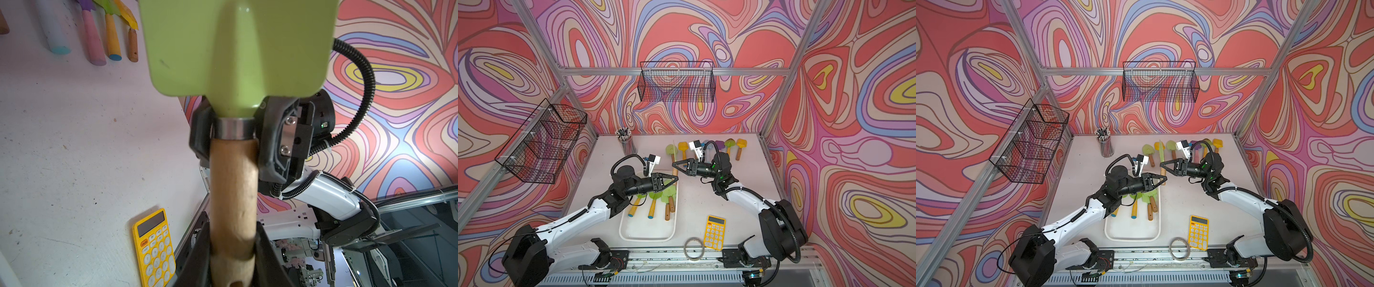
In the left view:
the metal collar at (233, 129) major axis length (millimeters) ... 19
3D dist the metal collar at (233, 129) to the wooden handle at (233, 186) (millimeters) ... 23
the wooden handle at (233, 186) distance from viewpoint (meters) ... 0.07
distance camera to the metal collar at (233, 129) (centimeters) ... 7
